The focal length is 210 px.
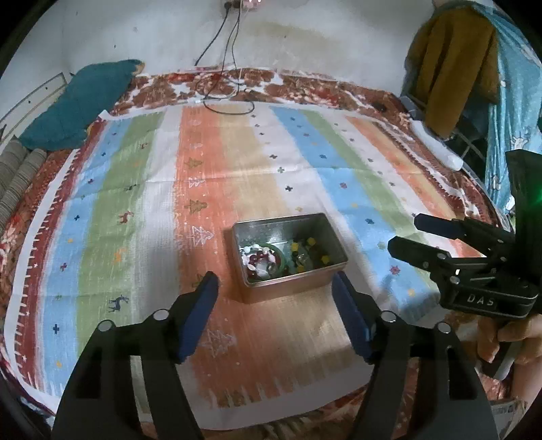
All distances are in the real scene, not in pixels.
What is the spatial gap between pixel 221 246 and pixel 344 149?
489 millimetres

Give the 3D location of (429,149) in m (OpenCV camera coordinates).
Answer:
(0.840, -0.398, 0.845)

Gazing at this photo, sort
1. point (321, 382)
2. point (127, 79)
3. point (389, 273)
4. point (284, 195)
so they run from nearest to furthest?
point (321, 382) → point (389, 273) → point (284, 195) → point (127, 79)

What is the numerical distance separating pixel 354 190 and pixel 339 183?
0.141ft

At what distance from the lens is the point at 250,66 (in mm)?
848

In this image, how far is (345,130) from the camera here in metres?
0.702

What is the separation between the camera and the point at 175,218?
1.074 feet

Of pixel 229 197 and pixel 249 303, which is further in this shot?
pixel 229 197

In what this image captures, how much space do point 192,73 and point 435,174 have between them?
47.59 inches

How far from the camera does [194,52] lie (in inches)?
27.72

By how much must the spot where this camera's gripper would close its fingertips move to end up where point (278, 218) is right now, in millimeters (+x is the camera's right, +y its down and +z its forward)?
(6, -41, 162)

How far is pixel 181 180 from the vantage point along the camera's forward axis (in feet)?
1.269

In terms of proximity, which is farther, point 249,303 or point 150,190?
point 150,190

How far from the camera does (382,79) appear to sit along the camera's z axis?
100.3 centimetres

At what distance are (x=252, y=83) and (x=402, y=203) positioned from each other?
0.802m

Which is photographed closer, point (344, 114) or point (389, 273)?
point (389, 273)

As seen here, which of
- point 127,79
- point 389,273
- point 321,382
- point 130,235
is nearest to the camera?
point 321,382

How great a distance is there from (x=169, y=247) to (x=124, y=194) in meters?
0.175

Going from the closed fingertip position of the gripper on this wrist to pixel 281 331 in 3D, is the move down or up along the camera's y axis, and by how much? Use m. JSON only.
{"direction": "down", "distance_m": 0.107}

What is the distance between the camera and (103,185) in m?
0.340

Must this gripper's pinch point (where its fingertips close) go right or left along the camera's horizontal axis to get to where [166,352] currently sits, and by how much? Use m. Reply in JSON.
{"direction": "left", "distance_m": 0.037}

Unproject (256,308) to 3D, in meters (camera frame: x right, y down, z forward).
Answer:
(-0.024, 0.116, 0.265)

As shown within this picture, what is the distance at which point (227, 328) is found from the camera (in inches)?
9.38

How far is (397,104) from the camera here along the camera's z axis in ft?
3.198

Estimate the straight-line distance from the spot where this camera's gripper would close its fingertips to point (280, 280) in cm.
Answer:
10.9

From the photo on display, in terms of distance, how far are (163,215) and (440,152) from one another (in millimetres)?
1214

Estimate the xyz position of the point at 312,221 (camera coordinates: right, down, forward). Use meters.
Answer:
(0.058, -0.003, 0.319)
